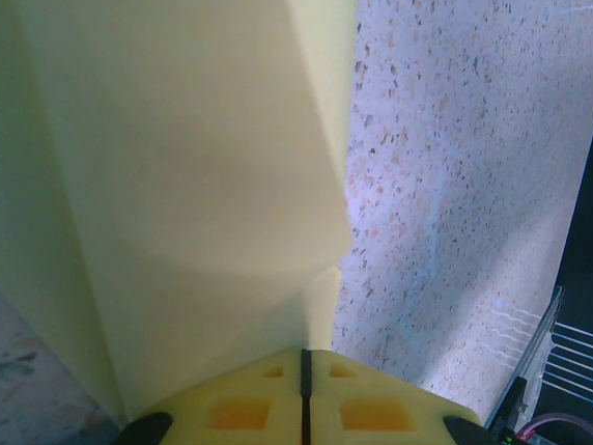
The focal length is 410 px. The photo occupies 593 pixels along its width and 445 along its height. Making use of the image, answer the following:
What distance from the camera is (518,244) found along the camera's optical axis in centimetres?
27.0

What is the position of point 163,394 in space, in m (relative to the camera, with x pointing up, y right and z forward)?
(-0.029, -0.023, 0.069)

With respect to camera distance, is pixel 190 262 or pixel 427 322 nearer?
pixel 190 262

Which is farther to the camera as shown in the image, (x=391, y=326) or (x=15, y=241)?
(x=391, y=326)

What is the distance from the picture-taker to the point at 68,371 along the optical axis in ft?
0.183

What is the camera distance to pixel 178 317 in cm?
6.7

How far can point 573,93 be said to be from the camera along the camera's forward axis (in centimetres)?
29.1

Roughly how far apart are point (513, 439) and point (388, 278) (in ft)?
1.141

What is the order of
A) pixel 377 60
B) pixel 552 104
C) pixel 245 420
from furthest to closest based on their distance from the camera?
pixel 552 104 → pixel 377 60 → pixel 245 420

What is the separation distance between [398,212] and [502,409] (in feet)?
1.239

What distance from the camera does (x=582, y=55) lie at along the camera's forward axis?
280 millimetres

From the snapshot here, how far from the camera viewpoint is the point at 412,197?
12.6 centimetres

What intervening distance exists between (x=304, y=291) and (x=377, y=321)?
4.6cm

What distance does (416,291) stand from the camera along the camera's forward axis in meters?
0.147

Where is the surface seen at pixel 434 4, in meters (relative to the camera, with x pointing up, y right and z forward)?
(0.059, 0.037, 0.108)

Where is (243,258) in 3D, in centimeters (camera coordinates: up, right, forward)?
(-0.7, -1.0, 7.5)

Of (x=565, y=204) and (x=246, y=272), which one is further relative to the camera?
(x=565, y=204)

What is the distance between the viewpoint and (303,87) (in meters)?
0.076

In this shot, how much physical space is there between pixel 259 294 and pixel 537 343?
1.719 ft

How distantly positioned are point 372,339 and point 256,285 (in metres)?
0.065

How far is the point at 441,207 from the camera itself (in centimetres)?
14.6

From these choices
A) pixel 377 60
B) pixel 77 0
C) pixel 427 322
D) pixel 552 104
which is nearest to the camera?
pixel 77 0

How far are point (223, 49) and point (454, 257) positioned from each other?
0.141m
